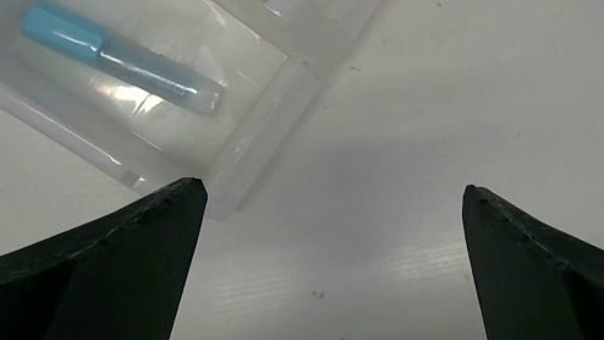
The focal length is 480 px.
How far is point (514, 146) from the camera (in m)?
0.366
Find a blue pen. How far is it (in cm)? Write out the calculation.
Location: (49, 25)
Edge pixels: (113, 76), (130, 41)
Span in the image = sqrt((130 - 113)^2 + (76 - 41)^2) = 39 px
Actual span: about 2.4 cm
Depth = focal length * actual span / span in the image = 480 * 2.4 / 39 = 29.5 cm
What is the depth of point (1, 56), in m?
0.259
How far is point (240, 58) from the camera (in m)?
0.313
